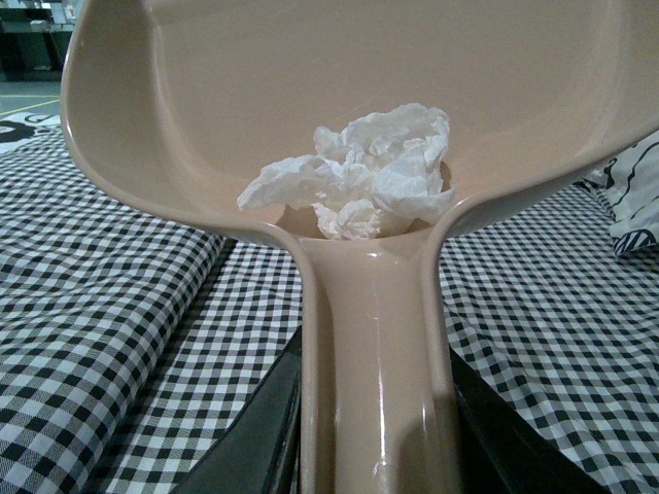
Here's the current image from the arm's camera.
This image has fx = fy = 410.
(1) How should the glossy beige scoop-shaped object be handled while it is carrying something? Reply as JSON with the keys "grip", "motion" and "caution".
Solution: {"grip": "hold it firmly by its narrow handle part", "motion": "move slowly and keep it steady", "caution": "avoid tipping it, or the light load could slide or blow out"}
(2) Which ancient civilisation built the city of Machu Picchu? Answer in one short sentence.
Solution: The Inca built Machu Picchu.
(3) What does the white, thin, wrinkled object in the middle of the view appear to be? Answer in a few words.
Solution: A crumpled tissue
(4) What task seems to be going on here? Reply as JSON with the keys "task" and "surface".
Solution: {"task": "carrying a crumpled tissue in a beige scoop-like tool", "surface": "black-and-white checked fabric"}
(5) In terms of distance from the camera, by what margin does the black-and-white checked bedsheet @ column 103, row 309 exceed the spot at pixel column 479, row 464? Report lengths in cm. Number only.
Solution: 33.0
